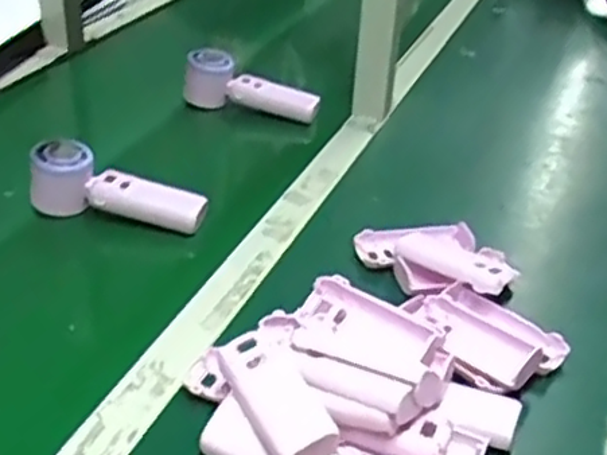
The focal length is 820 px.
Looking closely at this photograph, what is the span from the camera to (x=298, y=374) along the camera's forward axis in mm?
542

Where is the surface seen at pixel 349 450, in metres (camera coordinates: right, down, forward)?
(0.030, 0.144, 0.531)

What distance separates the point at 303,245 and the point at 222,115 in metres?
0.288

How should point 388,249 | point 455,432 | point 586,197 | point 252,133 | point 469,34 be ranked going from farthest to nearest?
point 469,34 → point 252,133 → point 586,197 → point 388,249 → point 455,432

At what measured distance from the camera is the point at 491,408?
568 mm

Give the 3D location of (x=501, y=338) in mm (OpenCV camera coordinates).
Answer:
(152, 85, 625)

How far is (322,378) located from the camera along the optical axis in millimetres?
538

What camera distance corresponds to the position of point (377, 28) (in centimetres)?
91.7

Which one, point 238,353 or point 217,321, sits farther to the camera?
point 217,321

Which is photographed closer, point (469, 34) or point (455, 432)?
point (455, 432)

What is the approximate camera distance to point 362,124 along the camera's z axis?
0.960m

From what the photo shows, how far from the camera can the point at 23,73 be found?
42.10 inches

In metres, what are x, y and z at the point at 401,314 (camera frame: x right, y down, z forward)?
(0.073, 0.065, 0.610)

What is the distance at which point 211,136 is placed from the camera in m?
0.987

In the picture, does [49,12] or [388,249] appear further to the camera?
[49,12]

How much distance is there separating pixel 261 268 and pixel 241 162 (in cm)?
29.3

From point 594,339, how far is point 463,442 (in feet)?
0.603

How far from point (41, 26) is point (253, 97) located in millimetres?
320

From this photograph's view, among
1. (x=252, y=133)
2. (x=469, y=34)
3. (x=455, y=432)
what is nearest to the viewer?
(x=455, y=432)

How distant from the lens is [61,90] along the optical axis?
113.8 cm

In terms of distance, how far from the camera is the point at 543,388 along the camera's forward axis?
2.026 ft

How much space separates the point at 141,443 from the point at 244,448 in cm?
7.4

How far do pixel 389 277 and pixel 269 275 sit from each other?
0.105 metres
